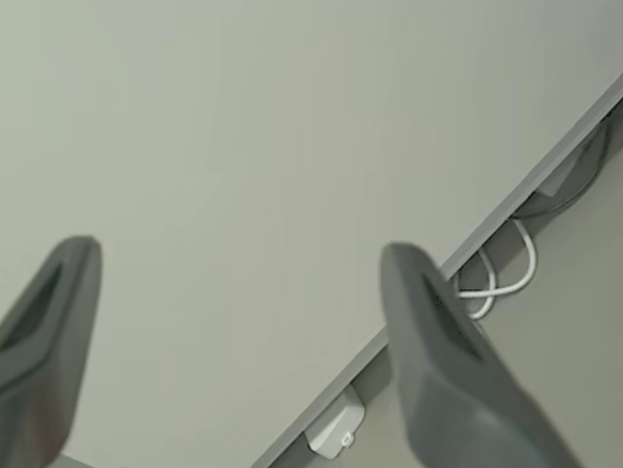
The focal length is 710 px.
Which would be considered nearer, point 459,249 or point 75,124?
point 75,124

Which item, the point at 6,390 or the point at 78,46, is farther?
the point at 78,46

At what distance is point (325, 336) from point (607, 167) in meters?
0.38

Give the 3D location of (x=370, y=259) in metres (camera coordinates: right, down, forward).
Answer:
(0.066, 0.031, 0.845)

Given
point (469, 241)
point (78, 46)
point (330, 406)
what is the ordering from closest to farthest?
1. point (78, 46)
2. point (469, 241)
3. point (330, 406)

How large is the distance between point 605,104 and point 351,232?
301mm

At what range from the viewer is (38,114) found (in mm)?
711

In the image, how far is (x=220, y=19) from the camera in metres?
0.68

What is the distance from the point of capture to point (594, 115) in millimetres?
776

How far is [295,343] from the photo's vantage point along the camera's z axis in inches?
35.54

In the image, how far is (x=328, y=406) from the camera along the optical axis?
1004 millimetres

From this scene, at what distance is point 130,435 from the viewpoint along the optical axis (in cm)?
96.5

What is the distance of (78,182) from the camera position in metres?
0.76

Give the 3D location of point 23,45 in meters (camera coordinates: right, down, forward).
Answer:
(-0.286, -0.187, 0.672)

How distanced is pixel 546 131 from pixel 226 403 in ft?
1.73

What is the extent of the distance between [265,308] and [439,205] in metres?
0.24

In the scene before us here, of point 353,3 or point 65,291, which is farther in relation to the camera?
point 353,3

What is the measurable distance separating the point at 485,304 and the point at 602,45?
32.3cm

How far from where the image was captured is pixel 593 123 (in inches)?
30.67

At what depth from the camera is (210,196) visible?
0.78 m

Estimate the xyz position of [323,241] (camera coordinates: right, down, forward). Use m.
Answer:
(0.010, 0.009, 0.826)

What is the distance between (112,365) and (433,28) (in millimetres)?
563

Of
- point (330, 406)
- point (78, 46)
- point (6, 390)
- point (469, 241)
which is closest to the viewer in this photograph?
point (6, 390)
